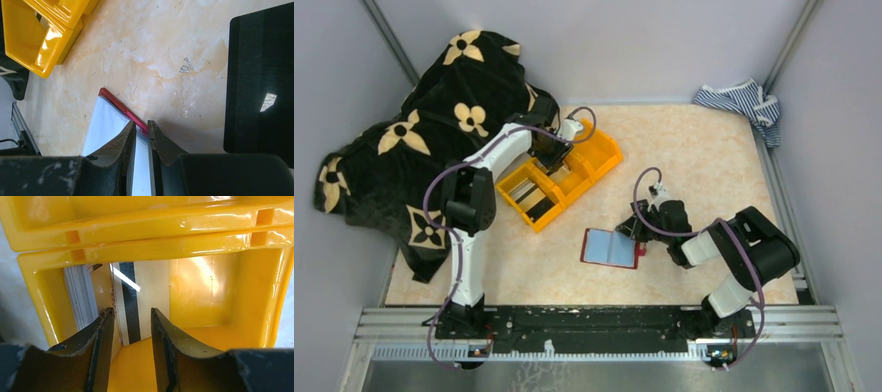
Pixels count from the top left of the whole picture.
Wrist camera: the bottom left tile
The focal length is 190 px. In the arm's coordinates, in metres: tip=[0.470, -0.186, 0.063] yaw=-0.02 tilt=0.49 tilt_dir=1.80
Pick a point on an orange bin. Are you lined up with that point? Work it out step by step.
Orange bin: pixel (204, 288)
Spot straight below the gripper: (135, 301)
Offset right in the image ~ 0.064 m
Offset up in the image ~ 0.007 m
Image right, in the arm's axes = (cos(yaw), sin(yaw)) = (cos(-0.02), sin(-0.02)) = (1.000, -0.020)
Image up, in the arm's axes = (-sin(yaw), cos(yaw)) = (0.020, 1.000)
Move = offset right * image right + offset up * image up = 0.064 * (1.000, -0.020) + 0.007 * (0.020, 1.000) = (0.064, 0.006) m
Target = tip + move = (0.470, -0.186) + (0.064, 0.006) = (0.534, -0.180) m
Distance to move = sqrt(0.064**2 + 0.006**2) = 0.064 m
Lined up (within 0.02 m)? 0.064 >= 0.02, so no
